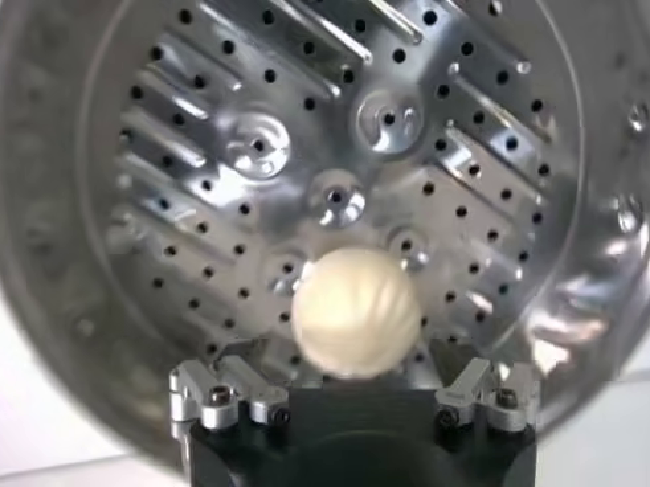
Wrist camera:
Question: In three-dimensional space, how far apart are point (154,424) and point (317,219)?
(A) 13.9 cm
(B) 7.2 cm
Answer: (A) 13.9 cm

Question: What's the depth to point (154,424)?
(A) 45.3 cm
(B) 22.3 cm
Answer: (B) 22.3 cm

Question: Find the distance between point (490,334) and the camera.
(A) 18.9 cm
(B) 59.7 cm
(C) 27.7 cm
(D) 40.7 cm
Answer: (C) 27.7 cm

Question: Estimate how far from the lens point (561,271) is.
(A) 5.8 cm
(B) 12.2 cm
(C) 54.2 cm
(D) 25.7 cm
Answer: (D) 25.7 cm

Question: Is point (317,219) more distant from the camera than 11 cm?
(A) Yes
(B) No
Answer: (A) Yes

